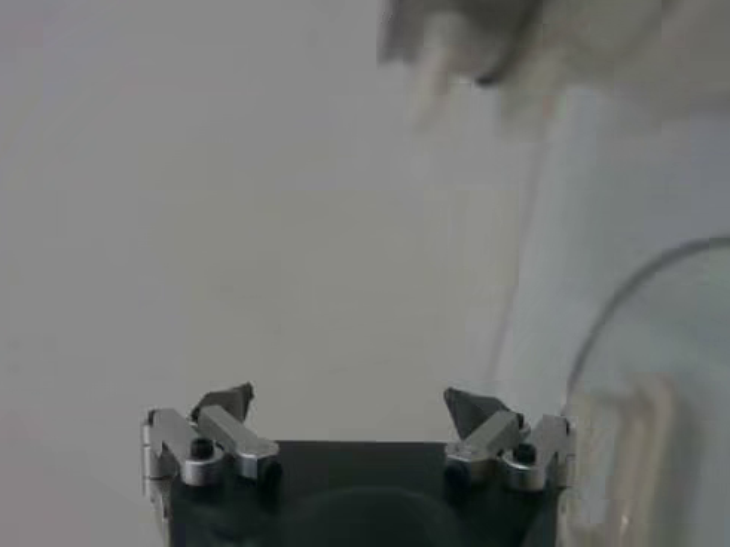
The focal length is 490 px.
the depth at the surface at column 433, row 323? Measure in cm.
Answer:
63.1 centimeters
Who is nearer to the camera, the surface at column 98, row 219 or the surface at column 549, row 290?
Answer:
the surface at column 549, row 290
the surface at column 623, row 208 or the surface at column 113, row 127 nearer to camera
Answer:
the surface at column 623, row 208
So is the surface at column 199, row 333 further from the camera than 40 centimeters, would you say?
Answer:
yes
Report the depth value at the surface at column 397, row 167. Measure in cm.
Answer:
61.2 centimeters
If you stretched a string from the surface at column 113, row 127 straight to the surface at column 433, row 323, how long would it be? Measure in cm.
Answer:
47.5 centimeters
